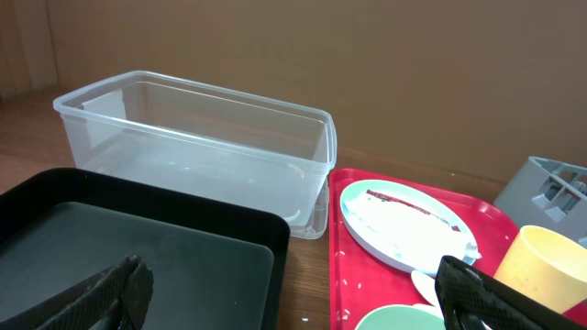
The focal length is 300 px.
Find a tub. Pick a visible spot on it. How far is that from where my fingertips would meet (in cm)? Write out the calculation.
Where the fingertips would meet: pixel (290, 271), depth ≈ 9.5 cm
Tub: pixel (193, 148), depth ≈ 31.4 cm
Ahead = object depth − fingertip depth = 31.4 − 9.5 = 21.9 cm
Right of the fingertips ≈ -10.5 cm
Down from the fingertips ≈ -5.3 cm
Distance = √(ahead² + right² + down²) = √(21.9² + (-10.5)² + (-5.3)²) = 24.9 cm
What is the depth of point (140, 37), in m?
0.557
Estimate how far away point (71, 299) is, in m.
0.065
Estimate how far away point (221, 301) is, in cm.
26.8
